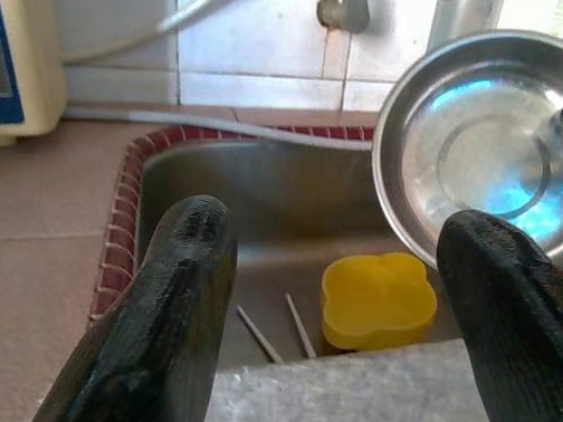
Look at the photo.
Okay, how far behind the spot at (496, 154) does the spot at pixel (356, 339) sit? 78 mm.
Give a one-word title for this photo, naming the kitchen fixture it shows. Sink
Estimate the camera's range to the spot at pixel (225, 70). 509 mm.
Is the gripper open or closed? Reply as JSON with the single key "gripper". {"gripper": "open"}
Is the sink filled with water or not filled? Not filled
Looking at this photo, would you say the spot at pixel (420, 308) is nearer to the camera than the spot at pixel (113, 85)? (Y/N) Y.
